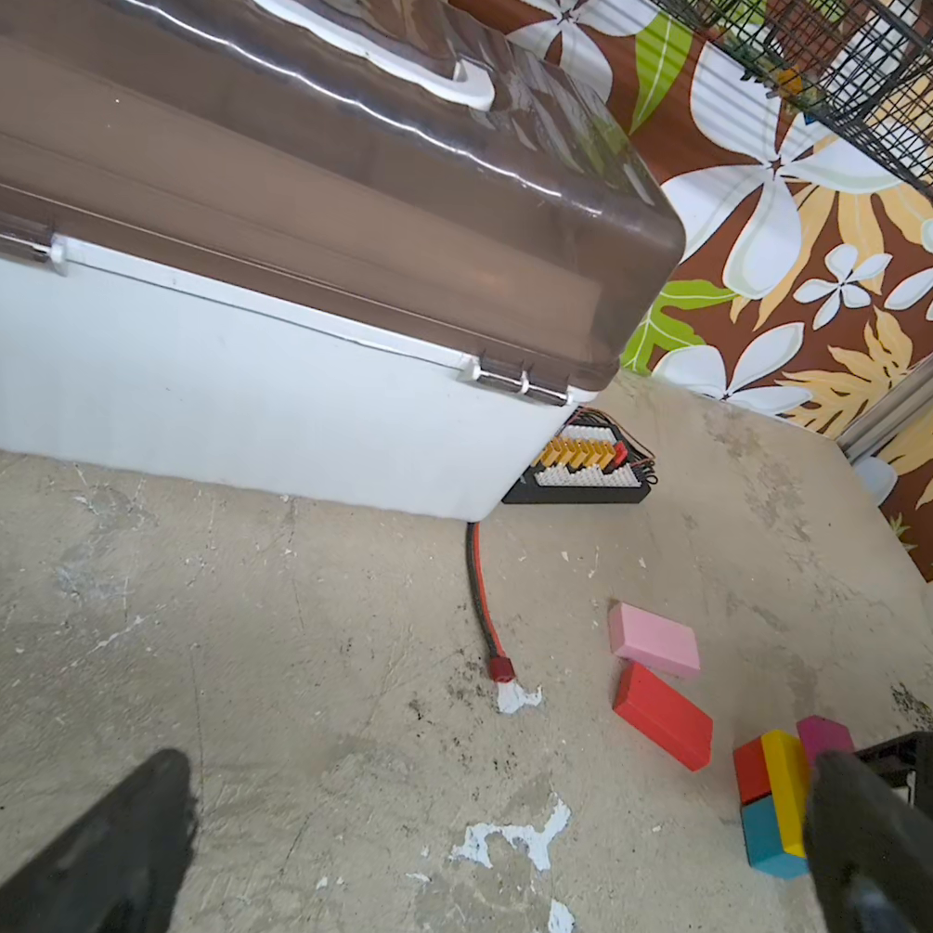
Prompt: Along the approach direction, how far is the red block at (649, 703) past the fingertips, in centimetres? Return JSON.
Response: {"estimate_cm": 20.4}

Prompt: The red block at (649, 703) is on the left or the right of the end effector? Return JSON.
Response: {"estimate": "right"}

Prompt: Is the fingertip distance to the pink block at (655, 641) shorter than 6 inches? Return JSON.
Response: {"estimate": false}

